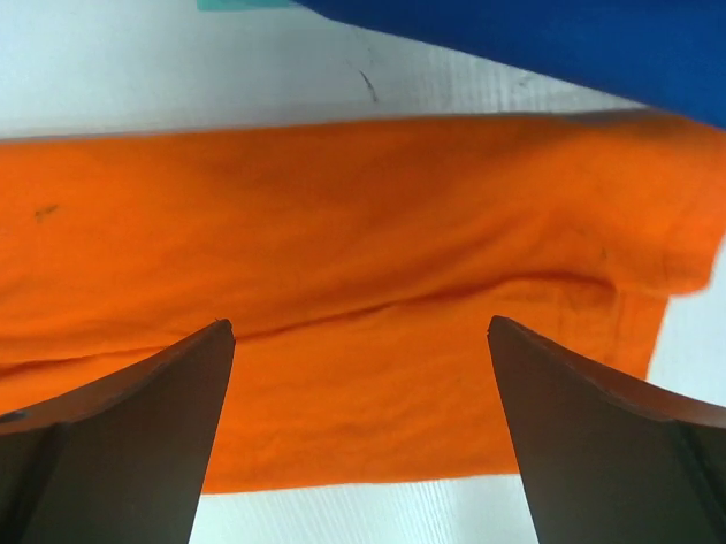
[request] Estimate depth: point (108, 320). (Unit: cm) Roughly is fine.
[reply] 22 cm
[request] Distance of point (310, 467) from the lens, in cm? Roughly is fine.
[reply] 26 cm
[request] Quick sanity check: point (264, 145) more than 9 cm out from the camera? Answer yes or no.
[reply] yes
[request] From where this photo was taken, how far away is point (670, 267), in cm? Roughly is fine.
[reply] 20 cm
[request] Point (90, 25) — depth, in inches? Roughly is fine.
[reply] 7 in
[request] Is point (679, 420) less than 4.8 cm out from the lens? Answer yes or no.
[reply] no
